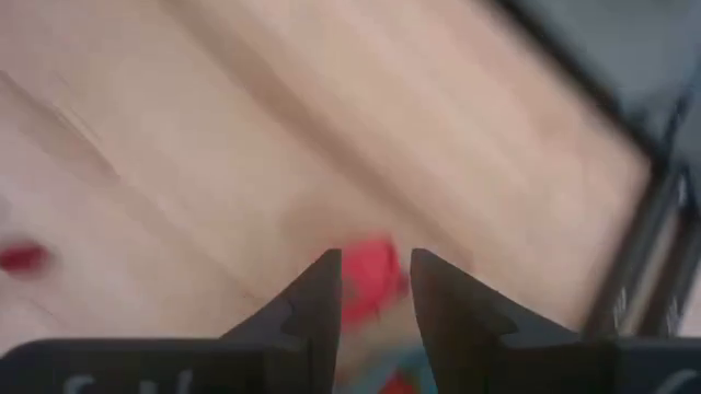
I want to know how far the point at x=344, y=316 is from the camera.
approximately 0.240 m
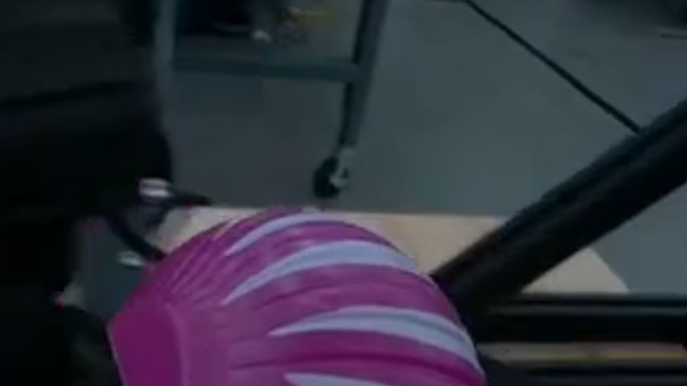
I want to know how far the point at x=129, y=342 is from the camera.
approximately 0.089 m
